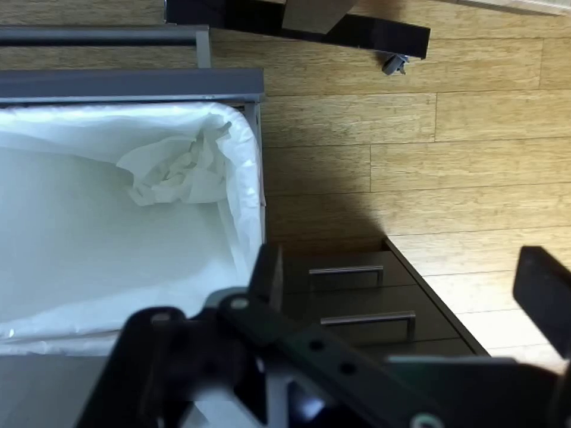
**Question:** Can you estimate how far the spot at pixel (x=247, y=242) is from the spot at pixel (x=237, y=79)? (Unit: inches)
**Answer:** 10.5

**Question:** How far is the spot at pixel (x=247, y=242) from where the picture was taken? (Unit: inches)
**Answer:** 22.3

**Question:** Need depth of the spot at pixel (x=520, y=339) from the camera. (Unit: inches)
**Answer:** 59.9

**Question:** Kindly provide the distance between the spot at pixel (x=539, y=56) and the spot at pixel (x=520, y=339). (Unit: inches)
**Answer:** 38.0

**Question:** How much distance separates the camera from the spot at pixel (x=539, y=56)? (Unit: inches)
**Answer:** 49.2

